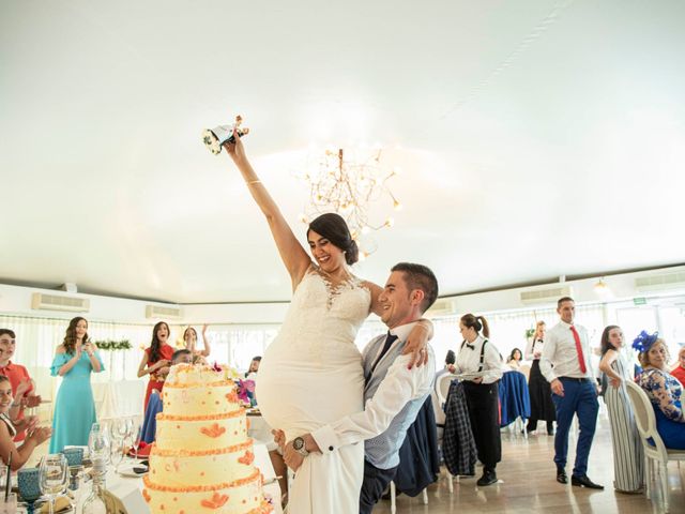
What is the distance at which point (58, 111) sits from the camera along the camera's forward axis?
158 inches

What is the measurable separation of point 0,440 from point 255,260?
316 inches

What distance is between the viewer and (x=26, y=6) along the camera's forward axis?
283 cm

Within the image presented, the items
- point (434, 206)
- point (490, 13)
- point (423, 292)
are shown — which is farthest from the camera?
point (434, 206)

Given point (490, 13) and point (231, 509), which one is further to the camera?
point (490, 13)

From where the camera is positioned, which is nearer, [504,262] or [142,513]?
[142,513]

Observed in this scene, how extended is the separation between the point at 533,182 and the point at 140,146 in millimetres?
4371

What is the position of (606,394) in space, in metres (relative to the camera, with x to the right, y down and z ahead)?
(2.22, 1.16, 4.48)

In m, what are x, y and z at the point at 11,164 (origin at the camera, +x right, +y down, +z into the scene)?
(-3.17, -0.89, 5.11)

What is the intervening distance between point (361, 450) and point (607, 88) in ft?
11.9

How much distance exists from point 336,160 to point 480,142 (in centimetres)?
166

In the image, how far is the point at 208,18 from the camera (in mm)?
3057

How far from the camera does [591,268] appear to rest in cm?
1004

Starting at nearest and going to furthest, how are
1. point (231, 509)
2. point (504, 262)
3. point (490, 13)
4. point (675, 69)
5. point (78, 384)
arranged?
point (231, 509), point (490, 13), point (675, 69), point (78, 384), point (504, 262)

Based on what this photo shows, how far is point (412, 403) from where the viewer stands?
5.85 ft

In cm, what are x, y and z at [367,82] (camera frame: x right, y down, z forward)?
(19, -131, 400)

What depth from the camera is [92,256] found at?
345 inches

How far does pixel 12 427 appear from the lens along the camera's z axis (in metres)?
2.34

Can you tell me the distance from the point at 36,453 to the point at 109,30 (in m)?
5.45

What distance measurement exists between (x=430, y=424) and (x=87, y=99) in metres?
3.39

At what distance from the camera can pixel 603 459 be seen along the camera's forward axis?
5695 millimetres

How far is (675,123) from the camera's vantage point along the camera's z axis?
4.71m

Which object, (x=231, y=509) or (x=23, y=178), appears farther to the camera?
(x=23, y=178)
